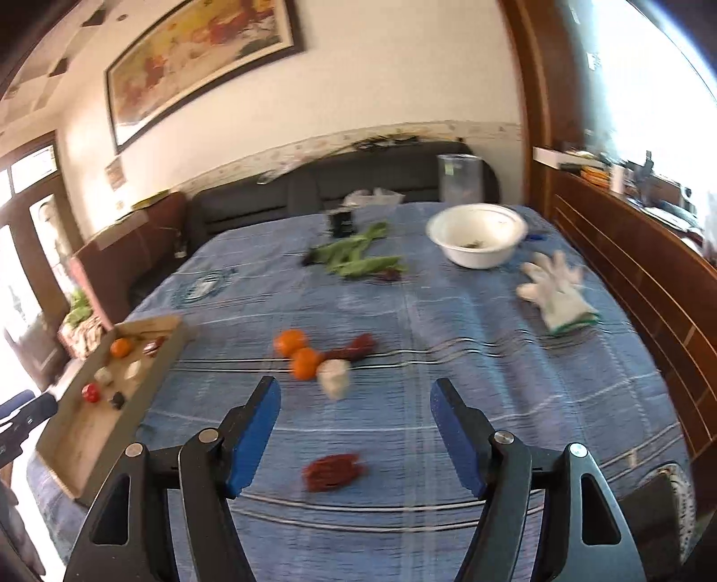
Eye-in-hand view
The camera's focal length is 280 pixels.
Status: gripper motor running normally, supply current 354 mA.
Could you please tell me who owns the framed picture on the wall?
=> I'm sorry, but I can't tell who owns the picture from a photo.
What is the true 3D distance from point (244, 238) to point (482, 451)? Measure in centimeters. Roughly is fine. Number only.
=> 73
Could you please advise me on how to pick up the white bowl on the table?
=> Please grip it gently by the rim and keep it level so that anything inside doesn't spill.
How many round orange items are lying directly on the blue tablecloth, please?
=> Two round orange items.
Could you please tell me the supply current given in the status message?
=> The supply current is given as 354 mA.
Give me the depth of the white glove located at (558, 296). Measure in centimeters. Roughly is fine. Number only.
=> 26
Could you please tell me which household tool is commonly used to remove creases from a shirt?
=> A clothes iron.
